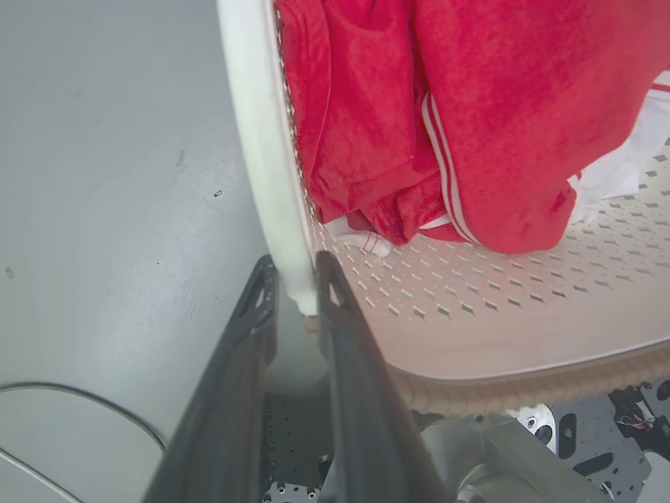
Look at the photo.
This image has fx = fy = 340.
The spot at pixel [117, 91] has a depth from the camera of 359 mm.
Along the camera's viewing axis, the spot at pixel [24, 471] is 440 mm out.
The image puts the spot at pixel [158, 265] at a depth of 414 mm.
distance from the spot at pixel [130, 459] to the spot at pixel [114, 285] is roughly 261 mm
